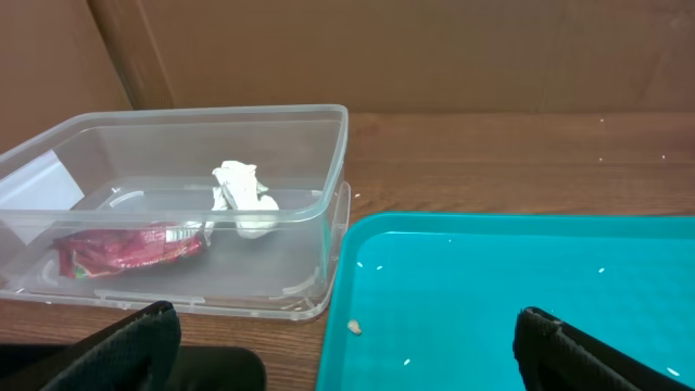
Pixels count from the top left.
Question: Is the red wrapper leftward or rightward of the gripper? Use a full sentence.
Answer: In the photo, the red wrapper is found to the left of the gripper.

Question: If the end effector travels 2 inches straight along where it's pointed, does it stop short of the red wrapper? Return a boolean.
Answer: True

